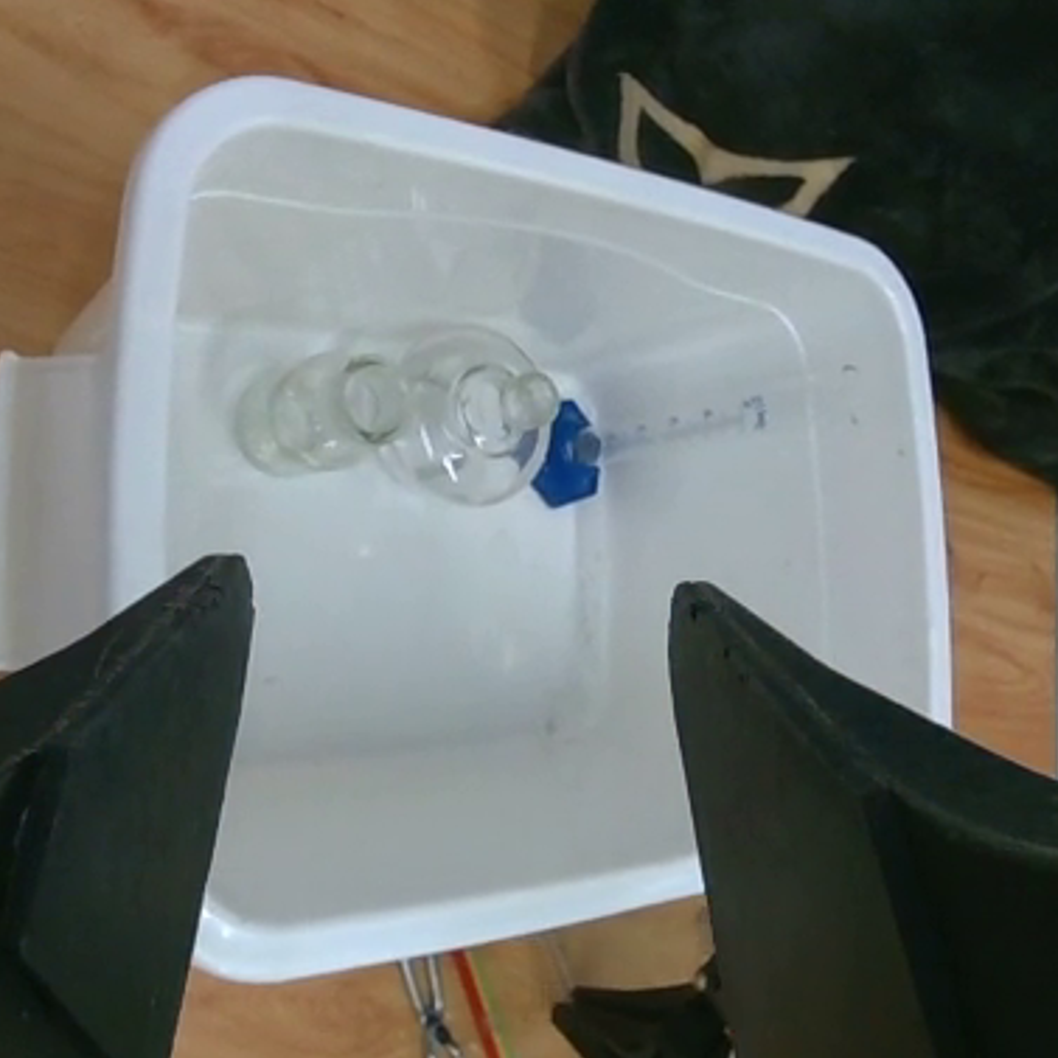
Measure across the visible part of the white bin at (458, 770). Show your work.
Physical span: about 23.2 cm
Opposite edges: (421, 115), (492, 937)
Apparent span = sqrt((492 - 421)^2 + (937 - 115)^2) = 825 px
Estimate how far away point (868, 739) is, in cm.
9.0
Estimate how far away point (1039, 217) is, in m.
0.497
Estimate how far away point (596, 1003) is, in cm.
48.6
